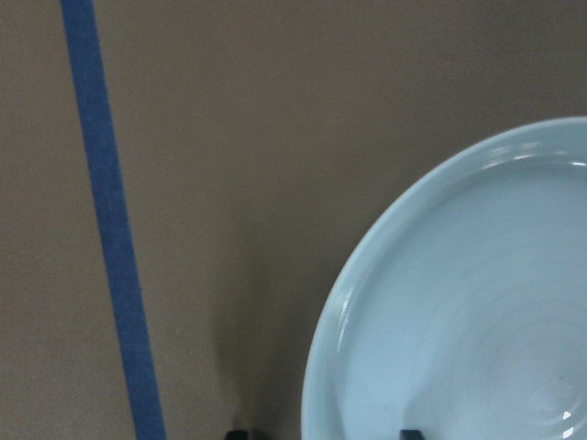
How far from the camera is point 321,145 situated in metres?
0.155

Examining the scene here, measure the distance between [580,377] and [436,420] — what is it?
0.058m

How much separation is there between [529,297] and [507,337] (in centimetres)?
1.7

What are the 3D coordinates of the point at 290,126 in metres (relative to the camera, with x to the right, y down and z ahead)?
(-0.001, -0.036, 0.154)

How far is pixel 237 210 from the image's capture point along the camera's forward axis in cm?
15.4

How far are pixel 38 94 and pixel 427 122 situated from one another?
136 millimetres

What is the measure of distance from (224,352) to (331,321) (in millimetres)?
40

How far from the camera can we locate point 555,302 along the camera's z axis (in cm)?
16.1

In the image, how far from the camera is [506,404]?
0.529 ft

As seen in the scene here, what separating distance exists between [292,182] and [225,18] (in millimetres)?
61

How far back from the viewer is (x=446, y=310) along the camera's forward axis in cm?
15.7

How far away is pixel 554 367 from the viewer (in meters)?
0.162

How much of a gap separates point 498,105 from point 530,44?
0.085ft

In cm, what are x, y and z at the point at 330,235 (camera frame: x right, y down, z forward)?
(1.4, 0.3, 15.7)

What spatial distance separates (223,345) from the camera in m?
0.156

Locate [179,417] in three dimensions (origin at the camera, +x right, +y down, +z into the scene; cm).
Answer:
(-4.1, 6.8, 15.6)

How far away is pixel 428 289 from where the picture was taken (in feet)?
0.511

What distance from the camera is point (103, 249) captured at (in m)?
0.150
